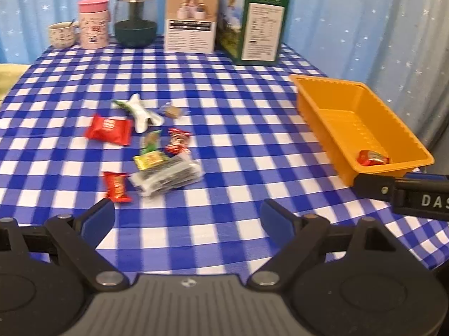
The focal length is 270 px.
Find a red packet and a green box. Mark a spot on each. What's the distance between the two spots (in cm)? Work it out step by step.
Red packet: pixel (108, 128), depth ≈ 38.4 cm
Green box: pixel (252, 21), depth ≈ 58.1 cm
Offset in the image plane ≈ 38.0 cm
Depth offset = 58.1 − 38.4 = 19.7 cm
Distance = √(offset in the image plane² + depth offset²) = √(38.0² + 19.7²) = 42.8 cm
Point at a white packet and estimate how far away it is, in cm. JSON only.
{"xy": [140, 112], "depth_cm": 42.2}
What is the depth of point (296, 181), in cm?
35.8
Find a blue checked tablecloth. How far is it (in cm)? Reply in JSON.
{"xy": [231, 140], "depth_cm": 42.1}
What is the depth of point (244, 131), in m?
0.44
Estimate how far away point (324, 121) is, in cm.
37.2
